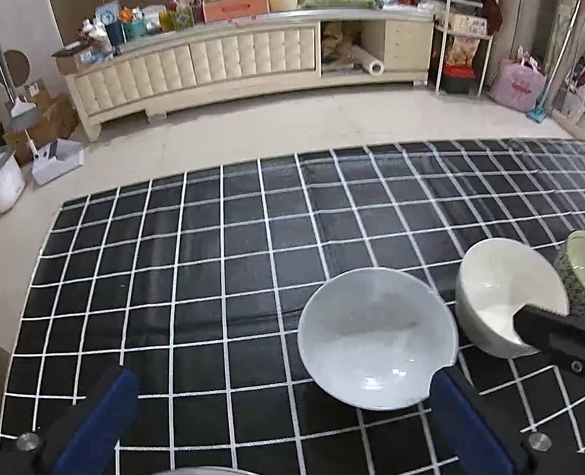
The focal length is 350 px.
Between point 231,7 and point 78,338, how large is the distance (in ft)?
4.44

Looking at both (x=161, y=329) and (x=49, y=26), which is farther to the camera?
(x=49, y=26)

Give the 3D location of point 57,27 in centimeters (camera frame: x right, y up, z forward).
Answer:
(-118.4, 111.9, 122.3)

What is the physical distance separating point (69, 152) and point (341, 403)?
5.154 ft

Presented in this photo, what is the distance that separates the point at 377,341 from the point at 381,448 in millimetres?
87

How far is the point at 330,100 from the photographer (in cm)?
148.7

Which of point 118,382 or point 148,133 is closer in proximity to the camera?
point 118,382

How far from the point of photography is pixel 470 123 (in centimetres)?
137.3

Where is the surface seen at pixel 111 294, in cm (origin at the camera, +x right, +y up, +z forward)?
(-18.8, -5.7, 32.3)

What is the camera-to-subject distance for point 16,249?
0.98 m

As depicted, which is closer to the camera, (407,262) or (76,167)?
(407,262)

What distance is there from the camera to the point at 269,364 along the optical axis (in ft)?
0.89

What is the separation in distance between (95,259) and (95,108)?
1.33m

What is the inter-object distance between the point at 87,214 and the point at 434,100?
5.245ft

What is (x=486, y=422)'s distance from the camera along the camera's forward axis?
2.72 inches

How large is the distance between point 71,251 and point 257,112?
3.951 ft

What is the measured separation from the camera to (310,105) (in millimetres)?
1458

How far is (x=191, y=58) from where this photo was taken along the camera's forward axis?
4.207 feet

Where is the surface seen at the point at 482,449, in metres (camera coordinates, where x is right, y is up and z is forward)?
(0.049, -0.052, 0.066)

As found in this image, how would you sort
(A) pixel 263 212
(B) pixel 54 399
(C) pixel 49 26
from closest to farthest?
(B) pixel 54 399 < (A) pixel 263 212 < (C) pixel 49 26

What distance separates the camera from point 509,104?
149.9 cm

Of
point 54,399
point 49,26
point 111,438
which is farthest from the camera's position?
point 49,26

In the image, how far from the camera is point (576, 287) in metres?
0.25
